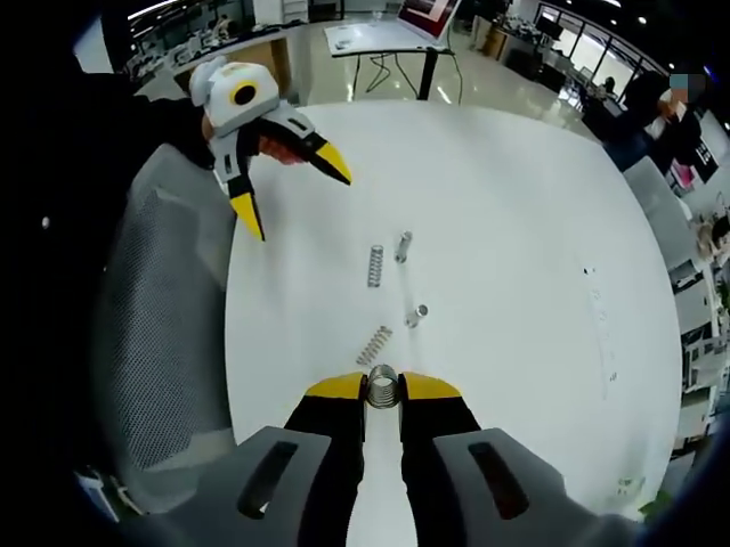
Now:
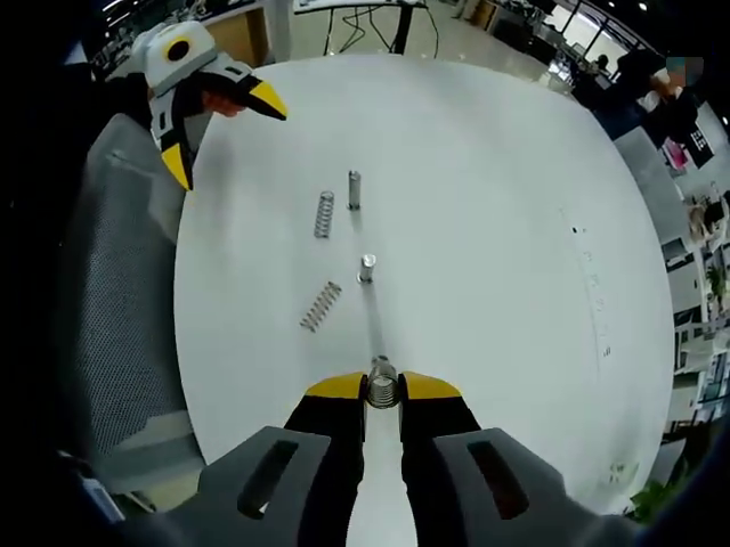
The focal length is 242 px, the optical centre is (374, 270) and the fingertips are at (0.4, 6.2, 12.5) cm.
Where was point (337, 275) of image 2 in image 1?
[388, 320]
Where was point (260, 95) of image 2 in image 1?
[326, 156]
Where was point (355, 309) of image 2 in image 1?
[402, 348]
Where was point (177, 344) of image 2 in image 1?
[229, 373]
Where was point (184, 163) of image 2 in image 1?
[255, 212]
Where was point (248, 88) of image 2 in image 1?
[313, 147]
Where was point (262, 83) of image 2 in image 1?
[327, 144]
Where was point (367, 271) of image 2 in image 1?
[418, 319]
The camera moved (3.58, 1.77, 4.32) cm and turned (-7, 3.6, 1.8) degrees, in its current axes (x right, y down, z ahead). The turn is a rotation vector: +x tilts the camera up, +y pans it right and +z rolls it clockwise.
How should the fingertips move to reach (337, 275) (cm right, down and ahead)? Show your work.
In image 1: (388, 320)
Lens distortion: small
Corrected for the turn = (388, 320) rotated by (7, -3.6, -1.8) degrees = (374, 290)
Parallax in x = 374 - 337 = 37 px
Pixels from centre = 374 - 374 = 0 px
Depth = (focal length * move right - pixels from centre * move ahead) / parallax = (242 * 3.58 - 0 * 4.32) / 37 = (866.36 - 0) / 37 = 866.36 / 37 = 23.4 cm
Right of the camera = (x - centre x) * depth / focal length = (337 - 374) * 23.4 / 242 = -3.6 cm
Down from the camera = (y - centre y) * depth / focal length = (275 - 270) * 23.4 / 242 = 0.5 cm
From the fingertips = (right, down, depth) - fingertips = (-3.6, 0.5, 23.4) - (0.4, 6.2, 12.5) = (-4.0, -5.7, 10.9) cm
Is that point where the fingertips would close? no
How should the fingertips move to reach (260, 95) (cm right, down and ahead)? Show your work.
In image 1: (326, 156)
Lens distortion: too large to triangulate
Estimated depth ~ 15.6 cm
Right of the camera ~ -10.2 cm
Down from the camera ~ -15.7 cm
From the fingertips = (right, down, depth) - fingertips = (-10.2, -15.7, 15.6) - (0.4, 6.2, 12.5) = (-10.6, -21.9, 3.1) cm
Is that point where the fingertips would close? no
